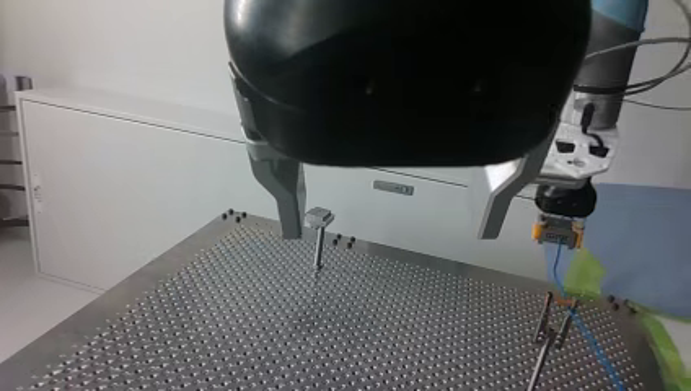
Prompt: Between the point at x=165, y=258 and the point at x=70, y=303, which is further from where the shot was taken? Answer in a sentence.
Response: In terms of distance to the camera, between the point at x=70, y=303 and the point at x=165, y=258 the larger belongs to the point at x=70, y=303.

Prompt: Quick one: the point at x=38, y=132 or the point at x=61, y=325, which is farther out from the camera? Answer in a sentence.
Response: Of the point at x=61, y=325 and the point at x=38, y=132, the more remote from the camera is the point at x=38, y=132.

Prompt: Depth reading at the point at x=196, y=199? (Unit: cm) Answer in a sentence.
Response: Judging by eye, the point at x=196, y=199 is 161.9 centimeters from the camera.

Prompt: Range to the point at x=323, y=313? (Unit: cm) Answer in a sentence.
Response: The distance from the camera to the point at x=323, y=313 is 74.8 centimeters.

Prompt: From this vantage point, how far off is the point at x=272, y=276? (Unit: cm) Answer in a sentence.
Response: Judging by eye, the point at x=272, y=276 is 83.1 centimeters from the camera.

